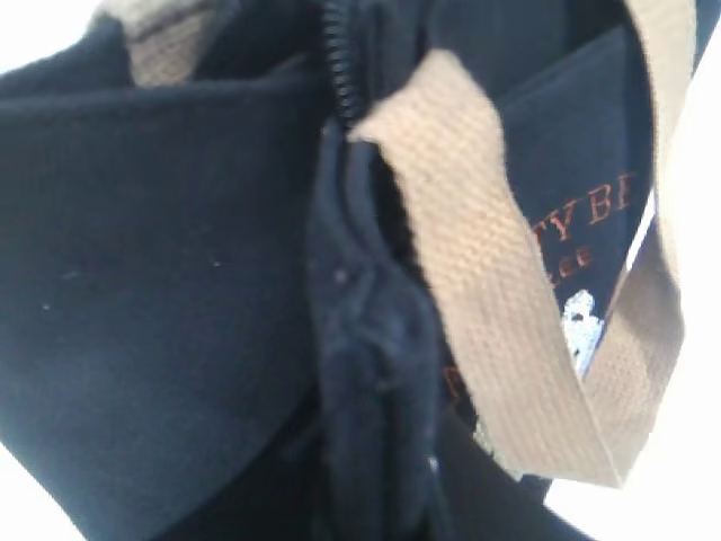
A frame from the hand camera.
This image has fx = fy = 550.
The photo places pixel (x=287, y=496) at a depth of 7cm.
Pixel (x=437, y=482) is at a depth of 7cm.
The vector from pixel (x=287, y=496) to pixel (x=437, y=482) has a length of 2cm.
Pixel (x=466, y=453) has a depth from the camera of 8cm.
